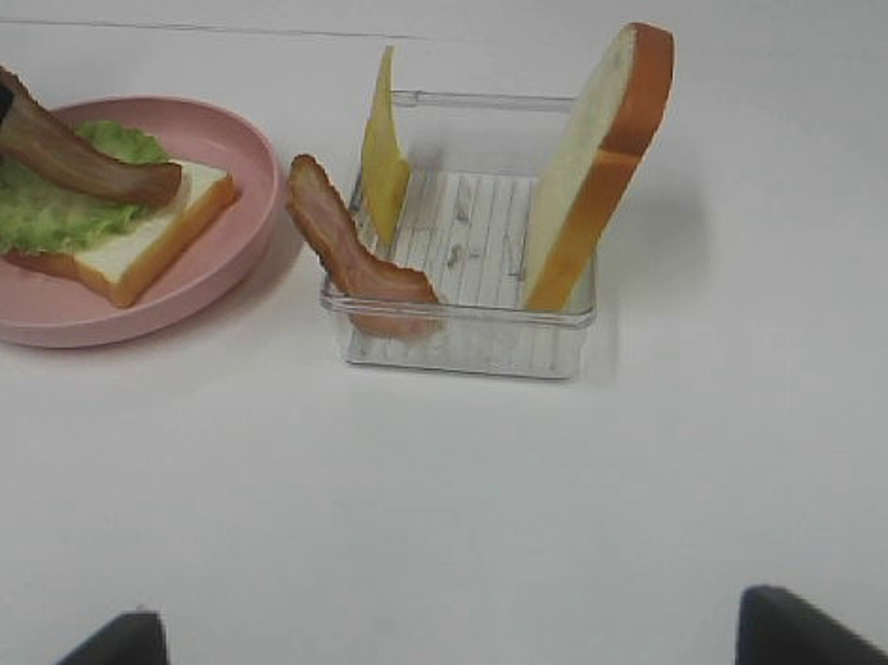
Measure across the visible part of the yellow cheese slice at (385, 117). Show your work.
Real span ≈ 10.4 cm
Edges: (385, 48), (385, 242)
Span in pixels = 242 - 48 = 194 px
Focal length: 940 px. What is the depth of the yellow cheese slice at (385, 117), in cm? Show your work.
Depth = focal length × real span / span in pixels = 940 × 10.4 / 194 = 50.4 cm
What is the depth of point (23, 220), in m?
0.522
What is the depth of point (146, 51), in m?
0.688
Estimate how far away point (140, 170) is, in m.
0.526
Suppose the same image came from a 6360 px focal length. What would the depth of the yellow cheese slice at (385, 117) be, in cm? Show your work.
Depth = focal length × real span / span in pixels = 6360 × 10.4 / 194 = 340.9 cm
